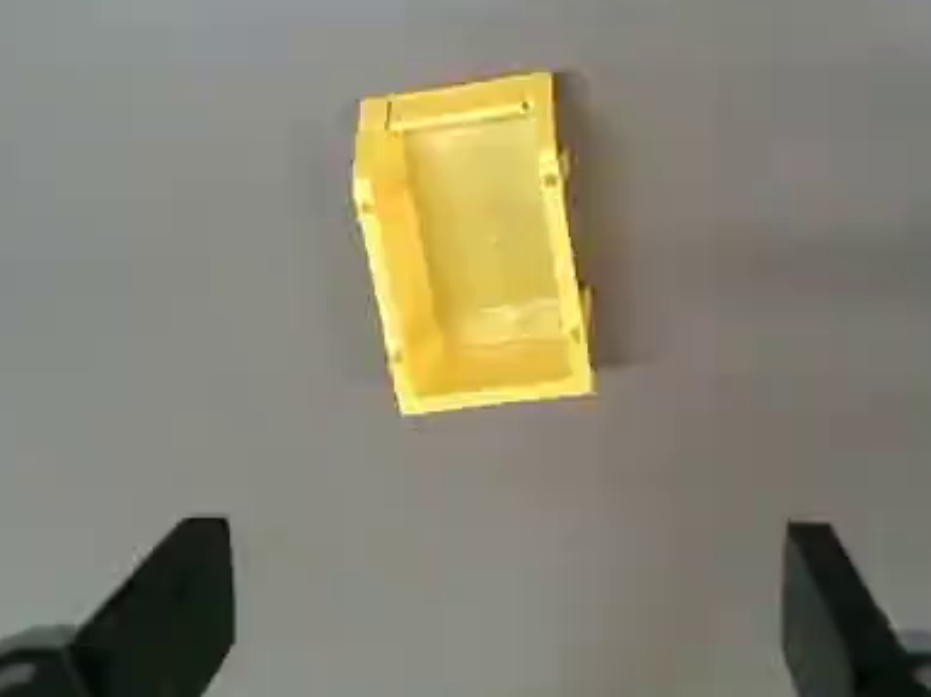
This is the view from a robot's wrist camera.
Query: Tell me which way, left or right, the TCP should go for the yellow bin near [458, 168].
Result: left
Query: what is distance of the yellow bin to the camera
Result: ~57.4 cm
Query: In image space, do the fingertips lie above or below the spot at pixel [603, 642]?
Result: above
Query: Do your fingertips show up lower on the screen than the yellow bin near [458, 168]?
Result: yes
